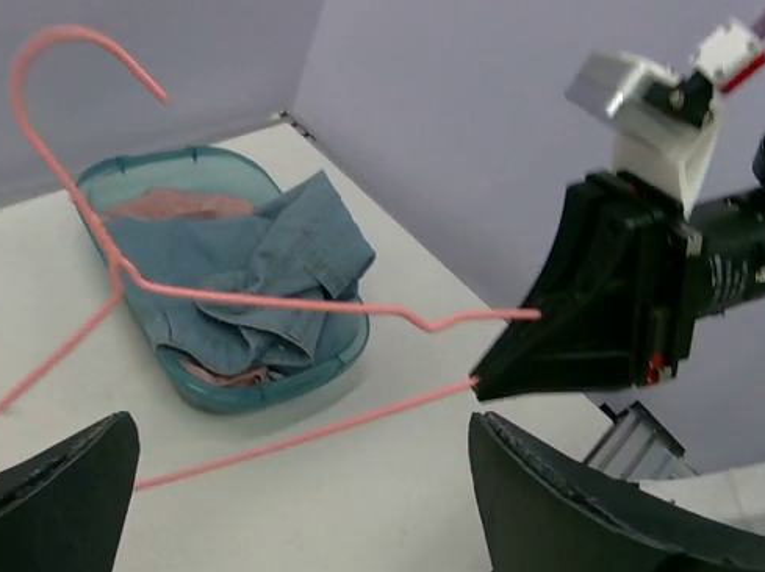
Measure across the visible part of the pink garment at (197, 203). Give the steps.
Real span ~ 15.8 cm
Edges: (121, 203), (251, 203)
Span in pixels = 251 - 121 = 130 px
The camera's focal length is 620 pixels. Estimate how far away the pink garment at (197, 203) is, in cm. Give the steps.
Distance = focal length * real span / span in pixels = 620 * 15.8 / 130 = 75.4 cm
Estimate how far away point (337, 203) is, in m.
0.673
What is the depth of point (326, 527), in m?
0.640
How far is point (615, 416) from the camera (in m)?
0.894
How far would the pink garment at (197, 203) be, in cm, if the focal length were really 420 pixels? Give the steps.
Distance = focal length * real span / span in pixels = 420 * 15.8 / 130 = 51.0 cm
